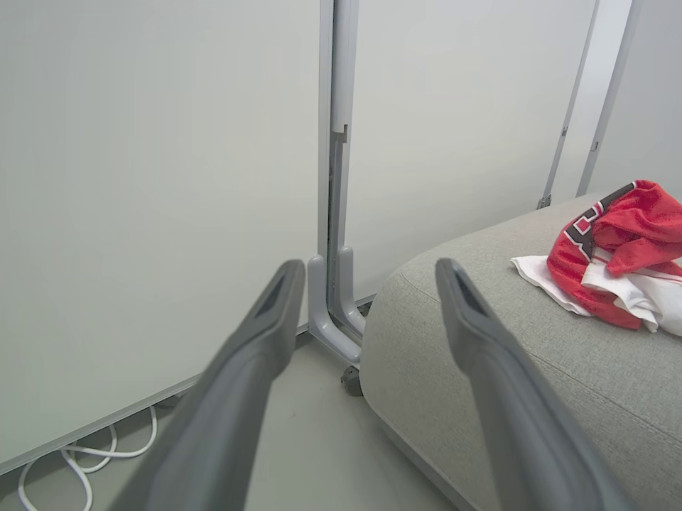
[INFO] sensor-to-spot at pixel (409, 397) distance: 18 inches
[INFO] the spot at pixel (157, 52) distance from the spot at pixel (298, 392): 25 inches
[INFO] proximity winner the spot at pixel (157, 52) vs the spot at pixel (339, 210): The spot at pixel (157, 52)
[INFO] camera depth of the spot at pixel (509, 236): 22 inches
[INFO] Distance (the spot at pixel (509, 236), the spot at pixel (409, 397)): 12 inches
[INFO] closer: the spot at pixel (298, 392) or the spot at pixel (439, 467): The spot at pixel (439, 467)
[INFO] the spot at pixel (456, 157) depth from viewpoint: 36 inches
[INFO] the spot at pixel (456, 157) / the spot at pixel (339, 210) distance: 16 inches
